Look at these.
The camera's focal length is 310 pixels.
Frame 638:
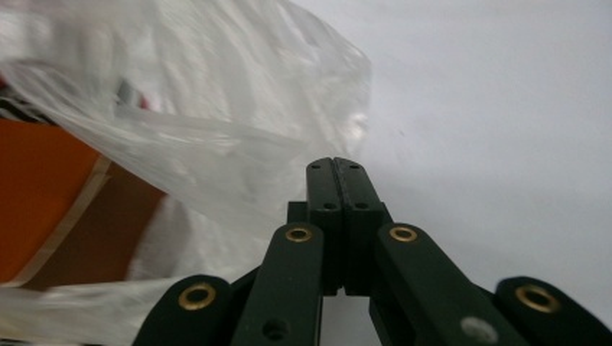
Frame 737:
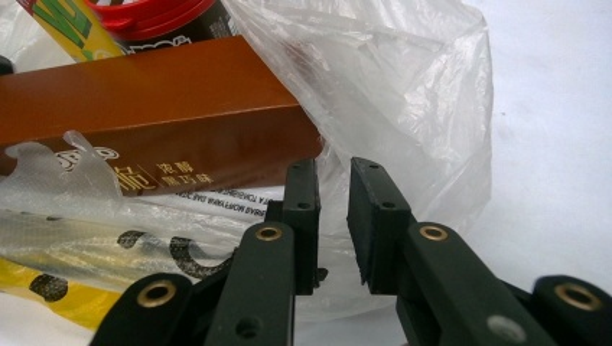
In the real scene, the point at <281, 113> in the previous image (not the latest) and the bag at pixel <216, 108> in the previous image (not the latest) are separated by 37 millimeters, point to point.
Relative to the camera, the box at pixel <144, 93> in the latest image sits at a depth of 131 millimeters.
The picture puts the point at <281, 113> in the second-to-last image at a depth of 154 millimeters.
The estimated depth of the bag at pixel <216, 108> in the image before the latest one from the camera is 166 millimeters.
